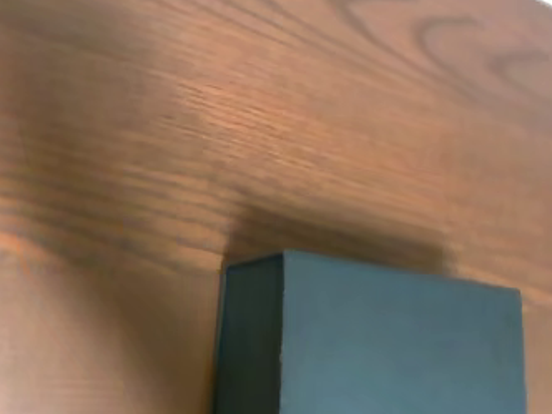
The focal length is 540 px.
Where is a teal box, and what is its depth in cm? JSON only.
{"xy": [371, 356], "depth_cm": 32.0}
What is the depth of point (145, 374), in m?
0.345
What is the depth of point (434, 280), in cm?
35.2
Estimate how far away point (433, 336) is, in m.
0.344
